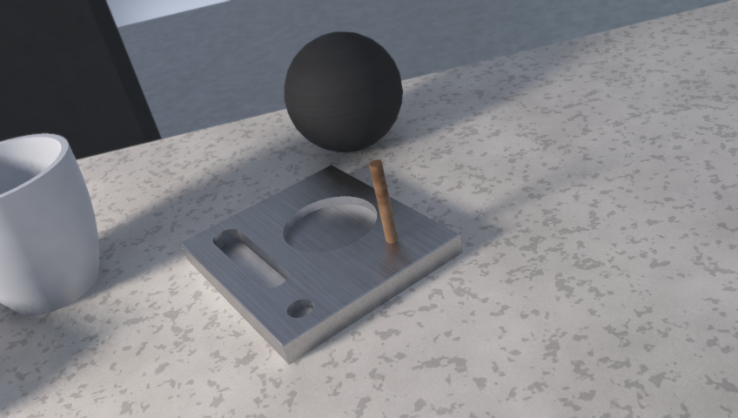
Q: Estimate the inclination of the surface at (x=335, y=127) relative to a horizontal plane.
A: 80°.
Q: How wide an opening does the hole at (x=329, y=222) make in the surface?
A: 4 centimeters.
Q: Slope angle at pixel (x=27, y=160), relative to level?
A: 87°.
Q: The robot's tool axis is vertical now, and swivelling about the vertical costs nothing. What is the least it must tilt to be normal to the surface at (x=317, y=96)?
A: 66°.
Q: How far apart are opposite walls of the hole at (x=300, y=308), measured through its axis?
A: 1 centimeter.
